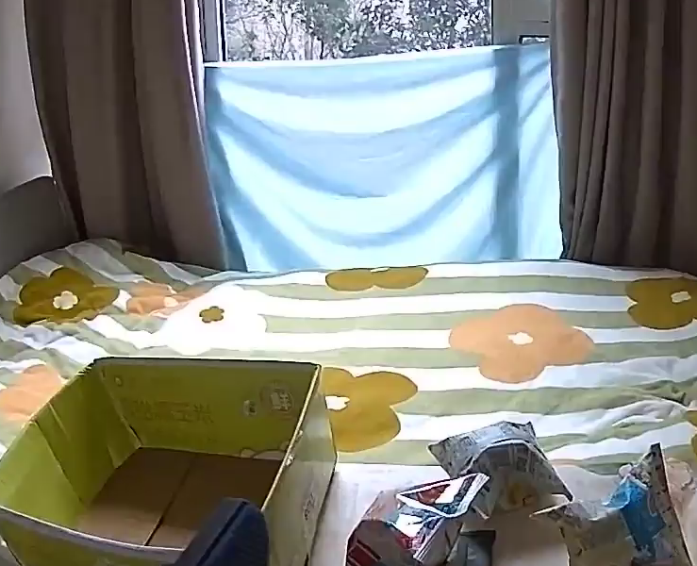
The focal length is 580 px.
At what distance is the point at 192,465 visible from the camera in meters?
0.624

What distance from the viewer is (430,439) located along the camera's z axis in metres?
0.885

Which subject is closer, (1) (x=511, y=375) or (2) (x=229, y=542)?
(2) (x=229, y=542)

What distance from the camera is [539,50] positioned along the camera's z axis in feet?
4.949

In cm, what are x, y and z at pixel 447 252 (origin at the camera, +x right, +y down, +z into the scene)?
(30.2, -9.4, 176.0)

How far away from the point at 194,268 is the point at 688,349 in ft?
4.680

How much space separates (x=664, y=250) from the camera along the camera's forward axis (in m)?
1.445

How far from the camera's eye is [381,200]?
1.752 m

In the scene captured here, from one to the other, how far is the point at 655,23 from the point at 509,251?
81.1 cm

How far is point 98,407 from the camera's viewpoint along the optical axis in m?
0.632

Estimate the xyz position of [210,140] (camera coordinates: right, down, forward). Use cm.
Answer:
(-45.2, -44.7, 177.0)

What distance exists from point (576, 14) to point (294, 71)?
2.696 ft

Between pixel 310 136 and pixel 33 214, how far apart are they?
909 mm

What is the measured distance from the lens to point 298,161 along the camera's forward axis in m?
1.761

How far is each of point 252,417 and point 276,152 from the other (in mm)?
1280

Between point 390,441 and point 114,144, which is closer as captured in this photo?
point 390,441

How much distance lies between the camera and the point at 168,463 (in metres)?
0.633

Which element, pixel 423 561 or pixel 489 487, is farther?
pixel 489 487

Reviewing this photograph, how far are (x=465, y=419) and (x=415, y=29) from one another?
1.199 metres

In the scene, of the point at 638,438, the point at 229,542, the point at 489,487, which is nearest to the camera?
the point at 229,542

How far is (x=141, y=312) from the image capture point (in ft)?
4.799

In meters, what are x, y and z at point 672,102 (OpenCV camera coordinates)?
(0.821, -0.503, 1.304)

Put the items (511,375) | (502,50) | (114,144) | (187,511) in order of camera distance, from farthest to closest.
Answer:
(114,144) → (502,50) → (511,375) → (187,511)
